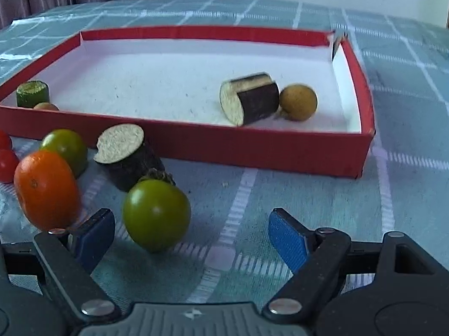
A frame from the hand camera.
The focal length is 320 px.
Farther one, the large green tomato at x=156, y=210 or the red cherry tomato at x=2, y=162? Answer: The more distant is the red cherry tomato.
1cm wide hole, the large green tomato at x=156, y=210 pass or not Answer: No
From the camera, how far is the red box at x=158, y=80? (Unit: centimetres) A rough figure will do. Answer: 31cm from the camera.
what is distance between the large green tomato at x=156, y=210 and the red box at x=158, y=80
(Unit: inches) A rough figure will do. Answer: approx 8in
